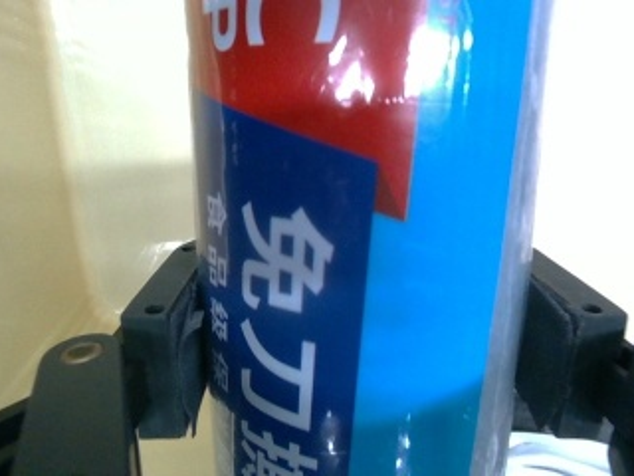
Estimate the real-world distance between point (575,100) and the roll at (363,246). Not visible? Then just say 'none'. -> 12.0 inches.
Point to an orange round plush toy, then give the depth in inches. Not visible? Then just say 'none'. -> none
